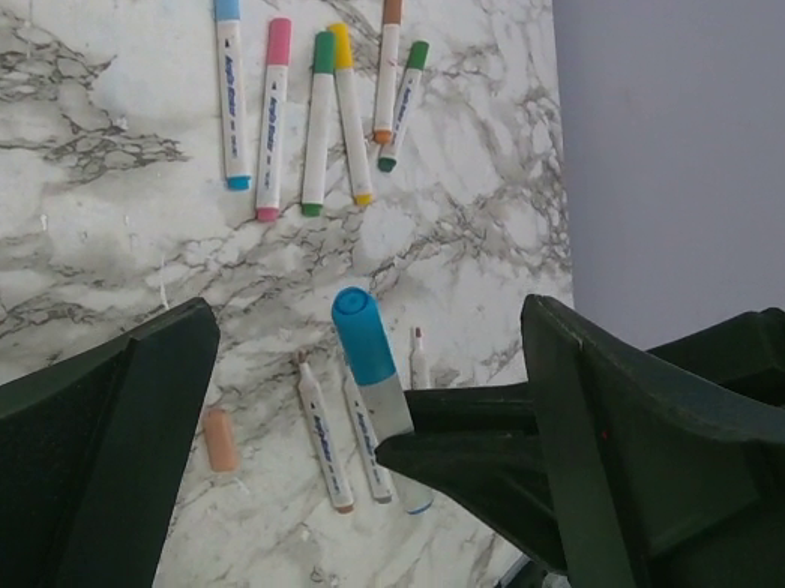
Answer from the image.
(1) left or right of the jaws: the teal cap at 324,44
Solution: left
(2) Is the teal cap at 324,44 still farther away than 20 inches along the line the tool tip is pointing? Write 1 for yes and 0 for no.
Solution: 0
